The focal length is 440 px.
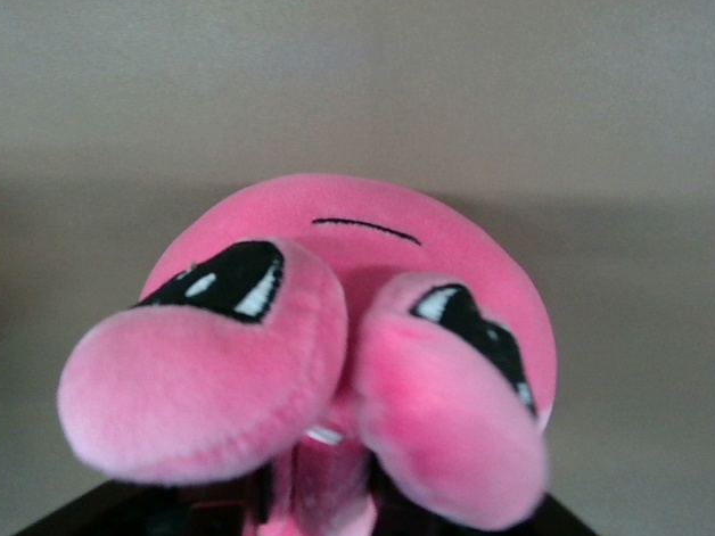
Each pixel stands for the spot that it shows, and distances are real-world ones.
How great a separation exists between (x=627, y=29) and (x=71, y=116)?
27.8 cm

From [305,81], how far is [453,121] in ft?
0.25

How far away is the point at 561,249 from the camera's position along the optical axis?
237 mm

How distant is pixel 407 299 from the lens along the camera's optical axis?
106 millimetres

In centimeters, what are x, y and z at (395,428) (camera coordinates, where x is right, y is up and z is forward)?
(0.8, -3.4, 9.3)

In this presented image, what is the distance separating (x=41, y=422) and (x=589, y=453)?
0.36 metres

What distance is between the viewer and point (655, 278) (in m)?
0.24

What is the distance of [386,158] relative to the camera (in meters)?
0.23

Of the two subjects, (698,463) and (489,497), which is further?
(698,463)

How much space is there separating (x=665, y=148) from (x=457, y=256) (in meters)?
0.14

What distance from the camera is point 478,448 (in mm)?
85

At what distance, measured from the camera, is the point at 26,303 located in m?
0.27

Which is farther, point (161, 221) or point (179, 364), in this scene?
point (161, 221)

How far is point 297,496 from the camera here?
125mm

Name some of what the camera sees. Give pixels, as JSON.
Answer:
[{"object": "toy", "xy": [367, 241]}]

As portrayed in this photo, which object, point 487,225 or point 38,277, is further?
point 38,277

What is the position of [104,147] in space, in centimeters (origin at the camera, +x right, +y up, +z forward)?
(-13.5, 6.5, 23.4)

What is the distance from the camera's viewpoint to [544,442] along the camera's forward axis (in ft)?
0.91
